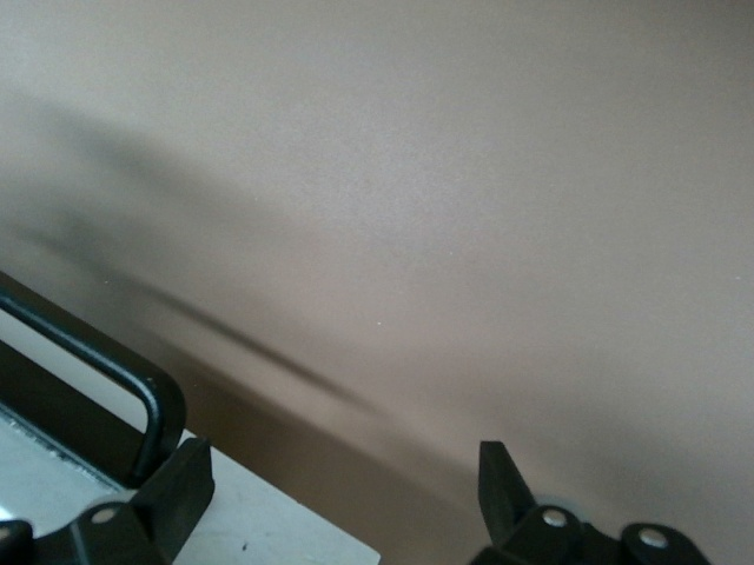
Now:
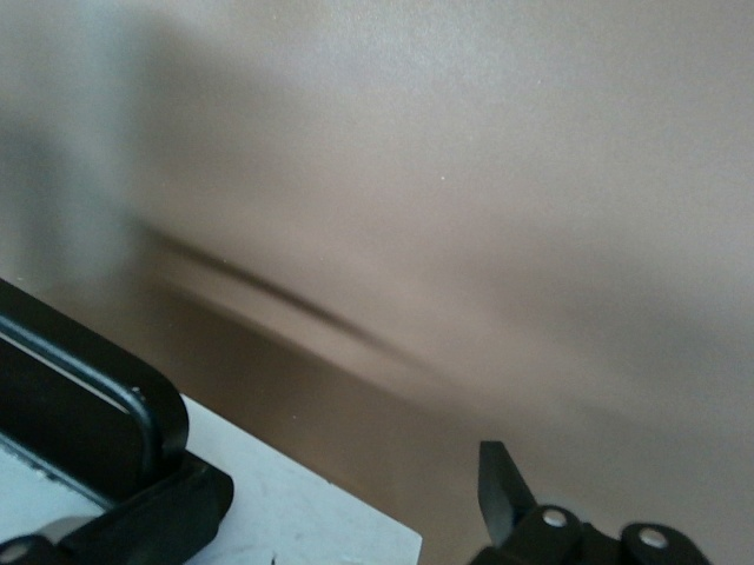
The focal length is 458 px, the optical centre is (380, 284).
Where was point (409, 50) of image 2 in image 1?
[335, 254]
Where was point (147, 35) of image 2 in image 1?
[136, 230]
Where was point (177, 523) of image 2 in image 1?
on the gripper
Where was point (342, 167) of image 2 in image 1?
[281, 339]
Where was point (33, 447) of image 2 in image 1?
moved
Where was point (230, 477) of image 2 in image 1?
moved
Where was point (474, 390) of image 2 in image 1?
[391, 541]
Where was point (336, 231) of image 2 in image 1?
[274, 391]
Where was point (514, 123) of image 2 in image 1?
[414, 312]
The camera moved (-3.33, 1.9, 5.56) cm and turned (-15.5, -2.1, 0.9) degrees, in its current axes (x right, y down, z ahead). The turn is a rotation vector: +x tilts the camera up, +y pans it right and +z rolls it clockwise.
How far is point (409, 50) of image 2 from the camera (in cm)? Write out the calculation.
Same point in image 1: (335, 254)
Lens distortion: small
Corrected for the turn = (335, 254) rotated by (15.5, 2.1, -0.9) degrees = (348, 125)
Disparity in y = 125 − 50 = 75 px
Pixels from centre = 125 − 284 = -159 px
Depth = (focal length × move down − pixels from centre × move ahead) ÷ disparity = (458 × 1.9 − (-159) × 5.56) ÷ 75 = (870.2 − (-884.04)) ÷ 75 = 1754.24 ÷ 75 = 23.4 cm
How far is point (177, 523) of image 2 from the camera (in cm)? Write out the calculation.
Same point in image 1: it moves with the camera, so can't triangulate
Depth ≈ 12.4 cm
